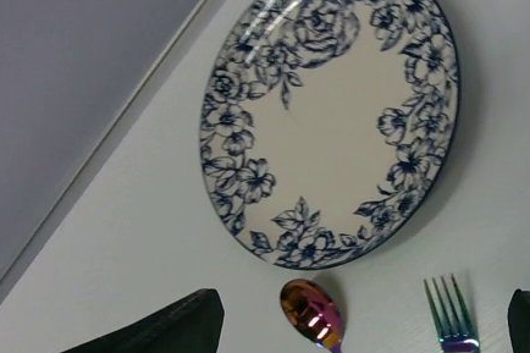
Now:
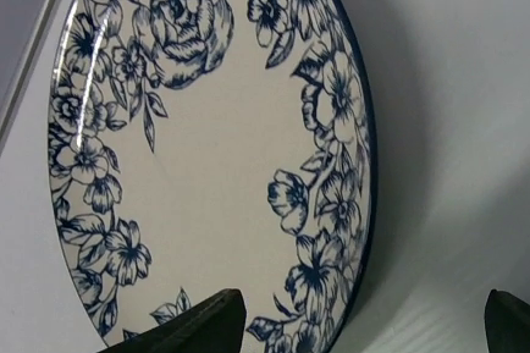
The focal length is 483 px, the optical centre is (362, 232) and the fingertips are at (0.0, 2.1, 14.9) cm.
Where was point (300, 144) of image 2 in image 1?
[402, 91]
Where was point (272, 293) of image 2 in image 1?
[376, 185]
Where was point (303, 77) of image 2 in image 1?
[407, 54]
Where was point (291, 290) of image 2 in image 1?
[391, 179]
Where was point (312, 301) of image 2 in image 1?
[408, 180]
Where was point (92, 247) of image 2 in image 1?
[225, 179]
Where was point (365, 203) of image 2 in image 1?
[452, 109]
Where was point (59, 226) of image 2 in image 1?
[203, 163]
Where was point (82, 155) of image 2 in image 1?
[225, 117]
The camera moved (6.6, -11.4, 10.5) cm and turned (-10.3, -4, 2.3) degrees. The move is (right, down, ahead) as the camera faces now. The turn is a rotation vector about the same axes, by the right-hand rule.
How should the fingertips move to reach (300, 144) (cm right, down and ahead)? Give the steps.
Same point in image 1: (402, 91)
Lens distortion: small
Without the rotation = (402, 91) rotated by (10.3, 4, -2.3) degrees = (433, -14)
Disparity in y = -14 - 144 = -158 px
Pixels from centre = -14 - 232 = -246 px
Depth = (focal length * move down - pixels from centre * move ahead) / disparity = (483 * (-11.4) - (-246) * 10.5) / (-158) = (-5506.2 - (-2583)) / (-158) = -2923.2 / (-158) = 18.5 cm
Right of the camera = (x - centre x) * depth / focal length = (300 - 362) * 18.5 / 483 = -2.4 cm
Down from the camera = (y - centre y) * depth / focal length = (144 - 232) * 18.5 / 483 = -3.4 cm
From the fingertips = (right, down, depth) - fingertips = (-2.4, -3.4, 18.5) - (0.0, 2.1, 14.9) = (-2.4, -5.5, 3.6) cm
Between the fingers? no
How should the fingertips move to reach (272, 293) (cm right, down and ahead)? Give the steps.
Same point in image 1: (376, 185)
Lens distortion: small
Without the rotation = (376, 185) rotated by (10.3, 4, -2.3) degrees = (407, 93)
Disparity in y = 93 - 293 = -200 px
Pixels from centre = 93 - 232 = -139 px
Depth = (focal length * move down - pixels from centre * move ahead) / disparity = (483 * (-11.4) - (-139) * 10.5) / (-200) = (-5506.2 - (-1459.5)) / (-200) = -4046.7 / (-200) = 20.2 cm
Right of the camera = (x - centre x) * depth / focal length = (272 - 362) * 20.2 / 483 = -3.8 cm
Down from the camera = (y - centre y) * depth / focal length = (293 - 232) * 20.2 / 483 = 2.6 cm
From the fingertips = (right, down, depth) - fingertips = (-3.8, 2.6, 20.2) - (0.0, 2.1, 14.9) = (-3.8, 0.5, 5.3) cm
Between the fingers? no
